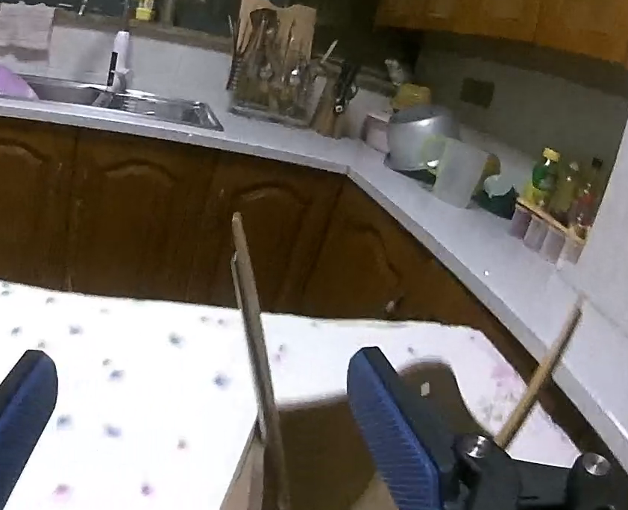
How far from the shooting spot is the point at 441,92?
1.728 meters

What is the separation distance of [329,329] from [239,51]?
1125 millimetres

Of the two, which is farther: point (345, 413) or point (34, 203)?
point (34, 203)

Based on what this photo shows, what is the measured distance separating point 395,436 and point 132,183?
111.1cm

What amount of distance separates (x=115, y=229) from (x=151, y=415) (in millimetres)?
888

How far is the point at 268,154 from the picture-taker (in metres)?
1.160

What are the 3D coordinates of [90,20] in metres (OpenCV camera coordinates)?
(-0.719, -0.805, 1.280)

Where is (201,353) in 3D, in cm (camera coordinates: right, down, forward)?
(-10.4, 9.4, 42.0)

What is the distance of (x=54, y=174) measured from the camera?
0.993m

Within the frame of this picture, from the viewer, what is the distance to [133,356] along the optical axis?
0.385 m

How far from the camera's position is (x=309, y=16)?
1.483m

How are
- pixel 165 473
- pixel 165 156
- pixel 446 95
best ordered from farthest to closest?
1. pixel 446 95
2. pixel 165 156
3. pixel 165 473

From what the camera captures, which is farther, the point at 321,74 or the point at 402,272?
the point at 321,74

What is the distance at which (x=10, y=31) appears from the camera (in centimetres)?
117.2

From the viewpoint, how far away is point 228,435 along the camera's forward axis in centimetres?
35.2

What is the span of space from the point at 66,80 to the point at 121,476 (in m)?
1.480

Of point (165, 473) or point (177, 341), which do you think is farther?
point (177, 341)

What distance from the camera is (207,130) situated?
3.683 feet

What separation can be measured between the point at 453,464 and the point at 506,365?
56.6cm

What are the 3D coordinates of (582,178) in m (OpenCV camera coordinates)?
(0.734, -0.185, 1.072)

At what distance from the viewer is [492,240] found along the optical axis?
38.83 inches

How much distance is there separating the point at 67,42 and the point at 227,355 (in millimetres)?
1396

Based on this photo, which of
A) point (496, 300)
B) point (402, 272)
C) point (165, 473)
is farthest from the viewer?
point (402, 272)
